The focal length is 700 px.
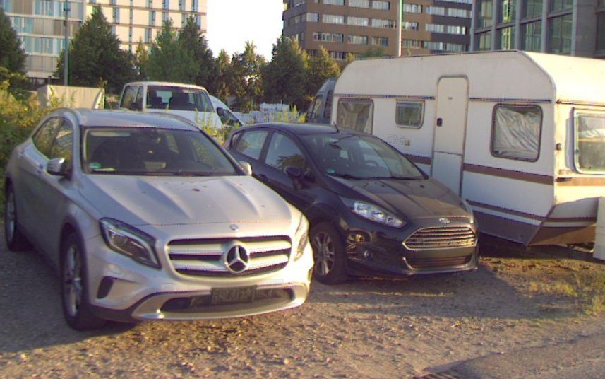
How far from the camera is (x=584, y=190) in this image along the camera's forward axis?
743 centimetres

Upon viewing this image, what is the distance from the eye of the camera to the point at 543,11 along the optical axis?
6028 cm

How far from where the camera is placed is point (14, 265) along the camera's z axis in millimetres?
6616

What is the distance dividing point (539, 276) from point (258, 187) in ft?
12.3

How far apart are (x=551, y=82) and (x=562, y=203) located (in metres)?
1.21

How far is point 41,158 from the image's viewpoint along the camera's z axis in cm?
620

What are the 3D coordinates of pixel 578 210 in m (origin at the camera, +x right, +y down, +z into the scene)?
(2.89, 0.20, 7.51)

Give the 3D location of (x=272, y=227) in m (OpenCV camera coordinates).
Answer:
(-0.22, 0.26, 5.00)

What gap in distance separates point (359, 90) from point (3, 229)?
528 centimetres

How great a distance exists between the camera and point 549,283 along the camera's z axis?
24.2ft

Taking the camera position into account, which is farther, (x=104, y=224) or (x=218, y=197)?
(x=218, y=197)

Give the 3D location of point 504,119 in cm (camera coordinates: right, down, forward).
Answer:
(220, -74, 771)

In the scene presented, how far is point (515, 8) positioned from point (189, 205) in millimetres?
64599

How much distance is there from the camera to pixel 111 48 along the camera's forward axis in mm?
67839

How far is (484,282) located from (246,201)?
3225 millimetres

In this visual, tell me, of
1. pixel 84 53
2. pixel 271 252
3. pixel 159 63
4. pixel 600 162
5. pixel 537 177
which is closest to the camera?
pixel 271 252

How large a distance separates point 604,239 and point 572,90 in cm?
151

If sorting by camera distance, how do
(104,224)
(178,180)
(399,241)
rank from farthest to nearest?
(399,241)
(178,180)
(104,224)

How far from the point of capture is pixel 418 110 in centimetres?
896

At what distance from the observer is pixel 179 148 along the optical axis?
23.0ft

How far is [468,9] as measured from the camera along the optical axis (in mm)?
71508

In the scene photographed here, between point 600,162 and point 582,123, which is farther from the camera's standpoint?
point 600,162

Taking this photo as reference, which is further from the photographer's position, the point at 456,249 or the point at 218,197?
the point at 456,249
